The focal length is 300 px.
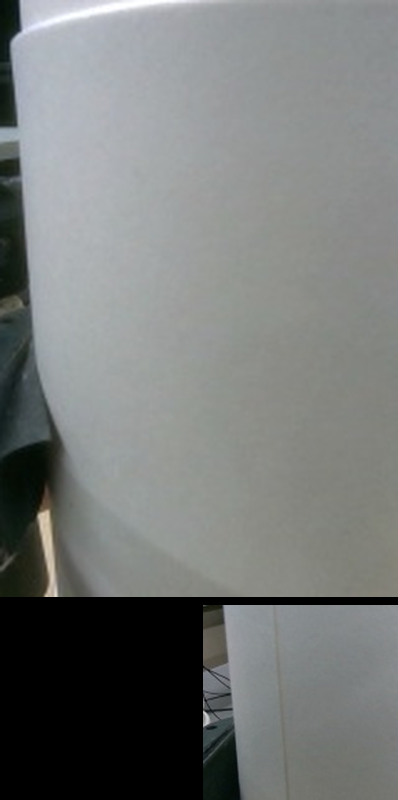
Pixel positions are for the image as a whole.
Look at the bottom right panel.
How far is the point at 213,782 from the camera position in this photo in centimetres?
7.7

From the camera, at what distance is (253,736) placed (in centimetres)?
6.5

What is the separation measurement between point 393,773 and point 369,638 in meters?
0.024

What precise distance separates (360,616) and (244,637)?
0.079ft

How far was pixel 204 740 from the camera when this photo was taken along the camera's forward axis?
0.273ft

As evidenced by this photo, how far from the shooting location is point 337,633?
0.047 meters

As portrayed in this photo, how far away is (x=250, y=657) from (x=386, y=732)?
2.9 centimetres

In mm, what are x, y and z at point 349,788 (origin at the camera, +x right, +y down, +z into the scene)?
(9, 16, 53)

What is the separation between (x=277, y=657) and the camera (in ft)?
0.176

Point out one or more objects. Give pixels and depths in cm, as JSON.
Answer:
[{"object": "cup", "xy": [379, 697], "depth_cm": 4.7}]

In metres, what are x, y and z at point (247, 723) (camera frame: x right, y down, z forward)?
(-0.010, 0.004, 0.065)

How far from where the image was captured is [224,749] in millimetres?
82

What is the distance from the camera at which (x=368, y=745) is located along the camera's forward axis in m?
0.050

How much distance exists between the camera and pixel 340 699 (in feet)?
0.161

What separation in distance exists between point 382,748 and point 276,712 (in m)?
0.020
